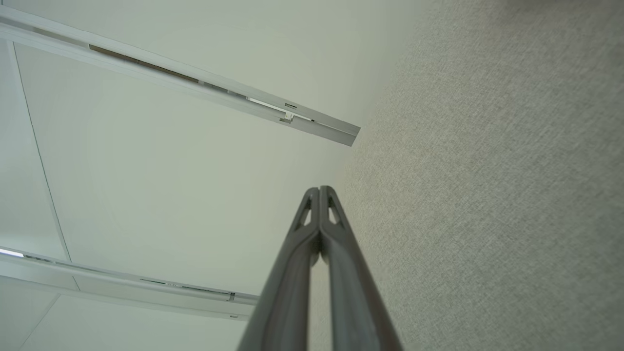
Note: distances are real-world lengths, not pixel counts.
The distance separating the spot at pixel (x=392, y=195) and the spot at pixel (x=493, y=49) is roughly sixteen centimetres.
The distance separating the spot at pixel (x=438, y=182) and the spot at pixel (x=447, y=307) is roughly ten centimetres.
The distance separating the spot at pixel (x=84, y=219) and the spot at pixel (x=432, y=282) is roughly one hundred thirty centimetres.
The spot at pixel (x=392, y=195) sits twenty-seven centimetres from the camera.
Looking through the camera, the spot at pixel (x=84, y=219) is about ninety-six centimetres away.
Seen from the camera, the spot at pixel (x=438, y=182) lies at a depth of twenty-one centimetres.
The spot at pixel (x=81, y=74) sits deeper in the scene than the spot at pixel (x=493, y=49), by forty-six centimetres.
The camera's distance to the spot at pixel (x=447, y=307) comes out to eighteen centimetres.
